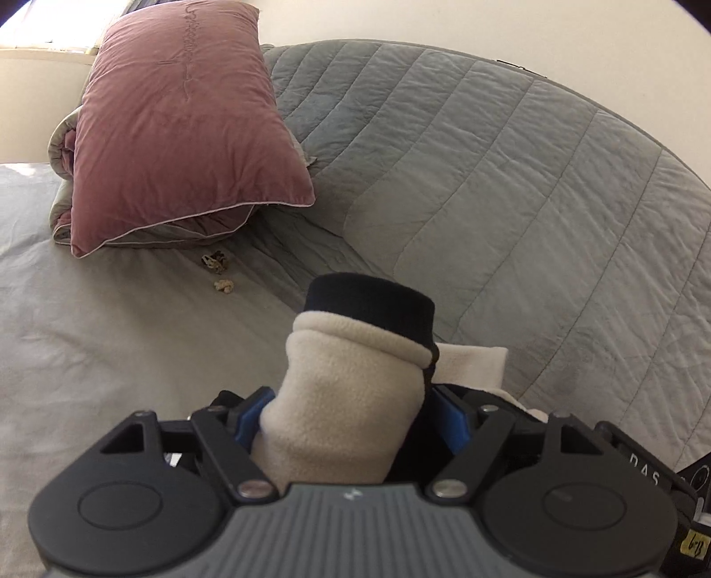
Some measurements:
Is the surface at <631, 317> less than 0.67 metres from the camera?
Yes
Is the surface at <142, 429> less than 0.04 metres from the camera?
No
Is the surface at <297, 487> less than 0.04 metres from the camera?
No
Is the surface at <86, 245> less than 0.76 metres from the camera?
Yes
